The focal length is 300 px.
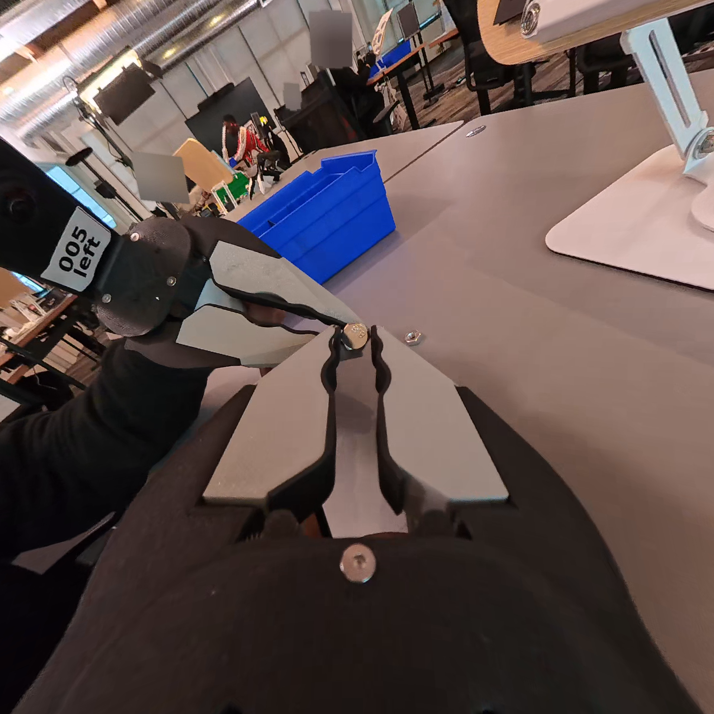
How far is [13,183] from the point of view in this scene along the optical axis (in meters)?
0.118

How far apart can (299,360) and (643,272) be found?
23.9cm

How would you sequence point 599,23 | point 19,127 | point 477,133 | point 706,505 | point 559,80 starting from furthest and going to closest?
point 19,127 > point 559,80 > point 477,133 > point 599,23 > point 706,505

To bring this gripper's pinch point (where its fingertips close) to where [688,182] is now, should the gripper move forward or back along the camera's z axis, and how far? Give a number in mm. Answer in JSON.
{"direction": "forward", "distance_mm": 80}

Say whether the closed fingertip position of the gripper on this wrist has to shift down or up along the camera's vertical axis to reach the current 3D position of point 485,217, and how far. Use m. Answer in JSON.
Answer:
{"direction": "up", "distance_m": 0.146}

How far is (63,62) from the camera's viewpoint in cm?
383.6

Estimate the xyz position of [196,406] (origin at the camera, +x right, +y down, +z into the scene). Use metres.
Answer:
(-0.185, 0.057, 0.345)

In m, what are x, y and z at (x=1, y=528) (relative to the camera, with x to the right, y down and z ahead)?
(-0.355, 0.172, 0.299)

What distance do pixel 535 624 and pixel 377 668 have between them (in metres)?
0.024

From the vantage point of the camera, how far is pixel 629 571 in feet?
0.394

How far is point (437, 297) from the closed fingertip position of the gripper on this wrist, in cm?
16.5

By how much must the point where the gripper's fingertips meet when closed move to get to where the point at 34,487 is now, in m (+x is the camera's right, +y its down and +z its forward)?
(-0.329, 0.148, 0.153)

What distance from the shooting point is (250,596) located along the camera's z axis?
4.6cm

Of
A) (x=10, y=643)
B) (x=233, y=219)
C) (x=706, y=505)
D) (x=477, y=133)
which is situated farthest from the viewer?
(x=233, y=219)

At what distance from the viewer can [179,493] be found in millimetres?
64

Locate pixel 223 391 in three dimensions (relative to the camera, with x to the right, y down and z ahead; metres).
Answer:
(-0.163, 0.043, 0.366)

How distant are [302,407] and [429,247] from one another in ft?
1.076

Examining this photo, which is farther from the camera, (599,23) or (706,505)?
(599,23)

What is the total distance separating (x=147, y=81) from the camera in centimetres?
122.7

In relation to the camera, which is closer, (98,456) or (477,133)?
(98,456)

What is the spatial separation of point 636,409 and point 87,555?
0.683 m

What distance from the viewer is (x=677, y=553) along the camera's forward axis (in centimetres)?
11.7

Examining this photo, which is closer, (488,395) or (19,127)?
(488,395)

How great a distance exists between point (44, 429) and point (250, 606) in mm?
417

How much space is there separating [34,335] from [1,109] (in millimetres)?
4546

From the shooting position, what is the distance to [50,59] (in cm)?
379.1

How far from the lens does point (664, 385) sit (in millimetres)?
155
